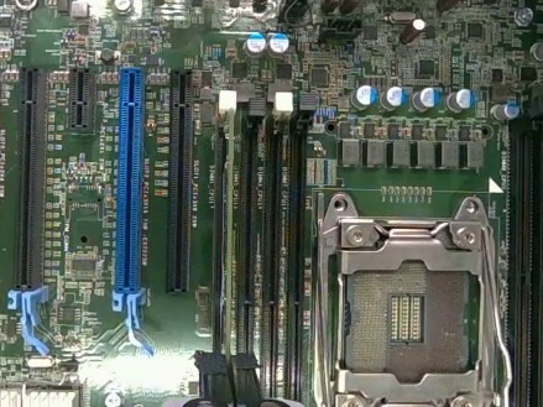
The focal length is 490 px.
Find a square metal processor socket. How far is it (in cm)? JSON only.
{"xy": [408, 313], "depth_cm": 20.2}
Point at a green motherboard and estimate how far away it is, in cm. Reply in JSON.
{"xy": [93, 32], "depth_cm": 20.5}
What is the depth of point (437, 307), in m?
0.202
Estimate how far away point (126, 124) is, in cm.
19.8
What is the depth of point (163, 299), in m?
0.203
